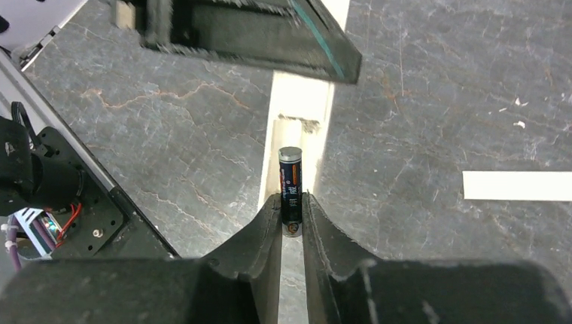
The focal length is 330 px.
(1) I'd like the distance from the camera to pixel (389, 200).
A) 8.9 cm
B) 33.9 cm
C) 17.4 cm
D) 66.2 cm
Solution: B)
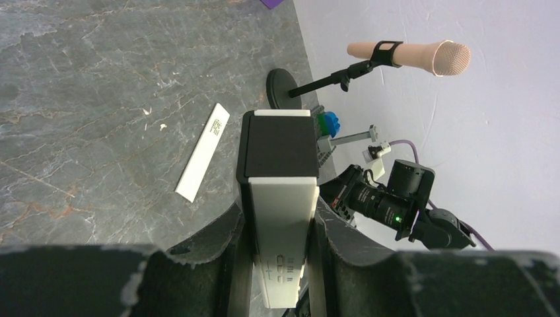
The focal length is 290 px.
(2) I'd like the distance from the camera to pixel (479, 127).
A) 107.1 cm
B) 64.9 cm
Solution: B)
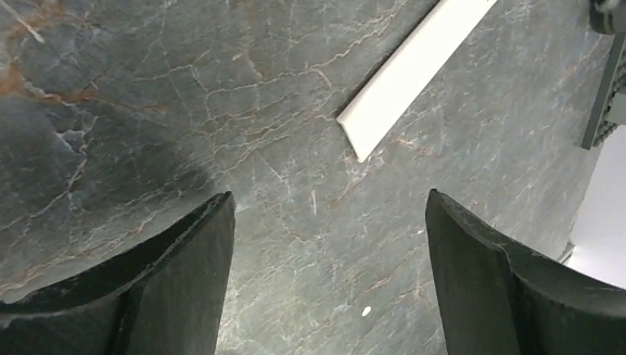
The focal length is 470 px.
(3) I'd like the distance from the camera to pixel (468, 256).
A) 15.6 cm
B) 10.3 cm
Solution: B)
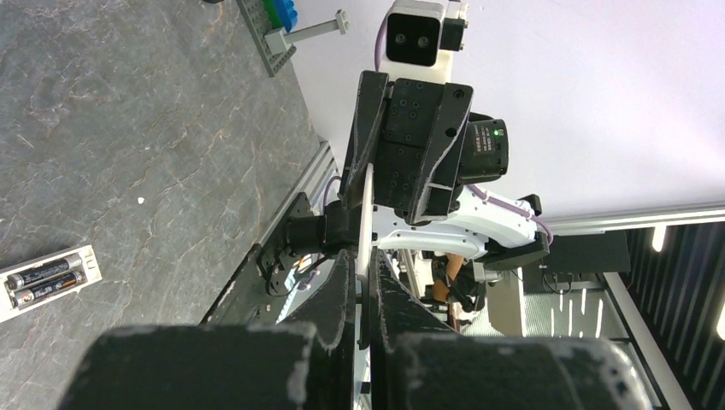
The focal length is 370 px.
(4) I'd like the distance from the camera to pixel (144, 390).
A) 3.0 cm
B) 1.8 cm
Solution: A)
